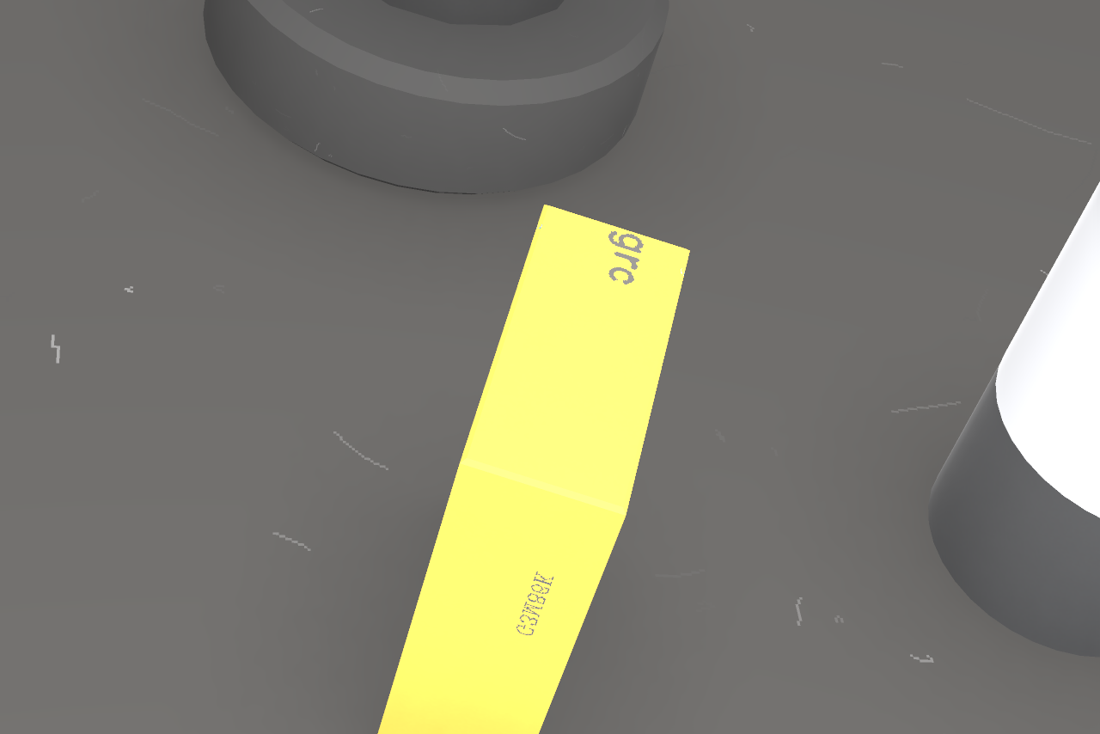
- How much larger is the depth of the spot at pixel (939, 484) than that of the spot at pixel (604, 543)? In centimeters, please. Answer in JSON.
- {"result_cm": 12.4}
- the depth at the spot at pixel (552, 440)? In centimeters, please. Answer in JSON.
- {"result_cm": 33.8}
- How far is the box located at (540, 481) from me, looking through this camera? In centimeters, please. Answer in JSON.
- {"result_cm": 33.2}
